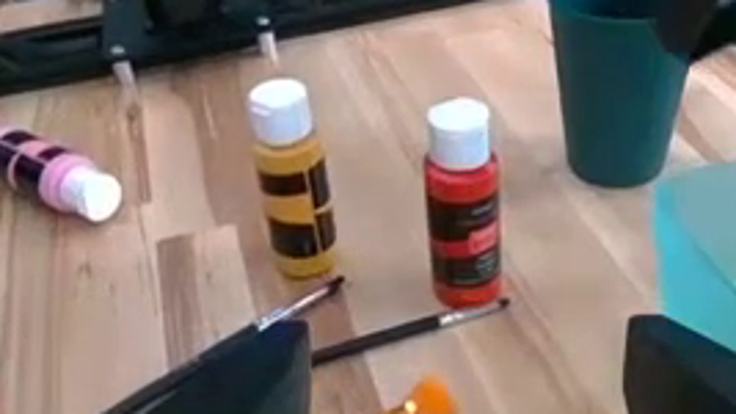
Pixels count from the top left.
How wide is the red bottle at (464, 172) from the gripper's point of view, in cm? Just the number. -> 3.0
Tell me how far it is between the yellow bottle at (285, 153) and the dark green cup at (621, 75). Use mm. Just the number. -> 173
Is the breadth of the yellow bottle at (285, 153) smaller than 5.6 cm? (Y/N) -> Y
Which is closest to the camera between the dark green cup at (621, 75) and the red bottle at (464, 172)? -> red bottle
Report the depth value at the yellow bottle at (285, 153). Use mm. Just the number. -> 415
